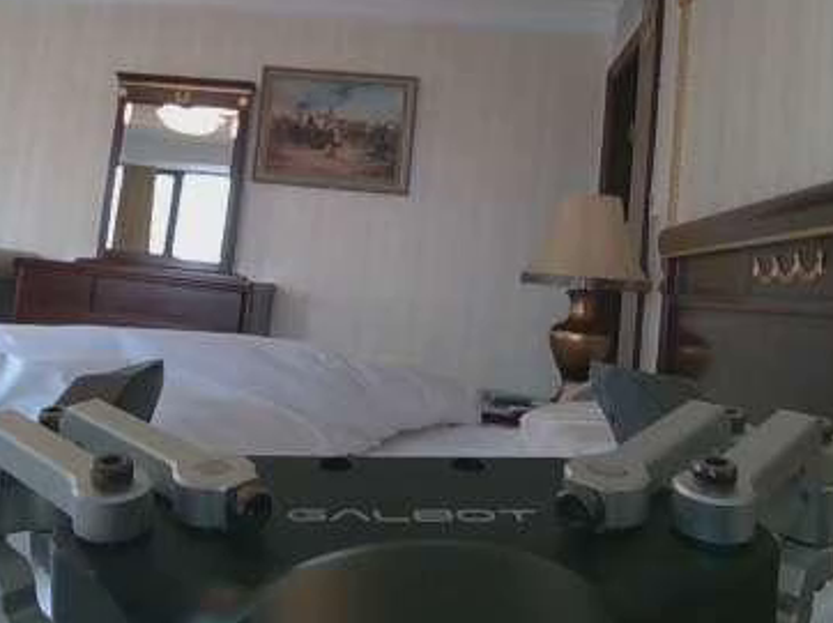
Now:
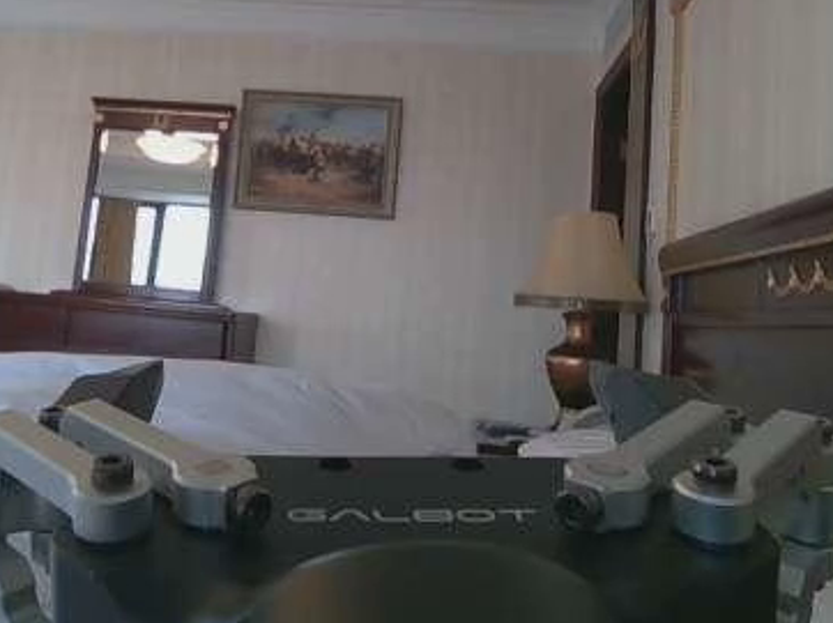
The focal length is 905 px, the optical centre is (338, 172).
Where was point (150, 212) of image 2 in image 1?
[169, 180]
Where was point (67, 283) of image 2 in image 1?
[91, 251]
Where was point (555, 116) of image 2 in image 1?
[567, 96]
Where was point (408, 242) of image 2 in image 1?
[421, 218]
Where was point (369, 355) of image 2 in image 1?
[381, 325]
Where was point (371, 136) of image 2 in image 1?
[387, 114]
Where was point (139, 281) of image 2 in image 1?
[158, 249]
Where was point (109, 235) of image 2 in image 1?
[129, 202]
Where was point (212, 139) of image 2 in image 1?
[232, 113]
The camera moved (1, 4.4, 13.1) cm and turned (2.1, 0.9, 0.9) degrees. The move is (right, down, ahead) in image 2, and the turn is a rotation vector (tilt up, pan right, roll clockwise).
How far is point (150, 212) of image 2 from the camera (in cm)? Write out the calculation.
Match in image 1: (169, 180)
Lens distortion: small
Corrected for the turn = (169, 180) rotated by (-2.1, -0.9, -0.9) degrees = (154, 216)
Parallax in x = 154 − 150 = 4 px, too small to triangulate
Depth by eye ≈ 431.7 cm
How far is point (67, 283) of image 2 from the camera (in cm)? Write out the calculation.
Match in image 1: (91, 251)
Lens distortion: small
Corrected for the turn = (91, 251) rotated by (-2.1, -0.9, -0.9) degrees = (76, 289)
Parallax in x = 76 − 67 = 9 px, too small to triangulate
Depth by eye ≈ 432.1 cm
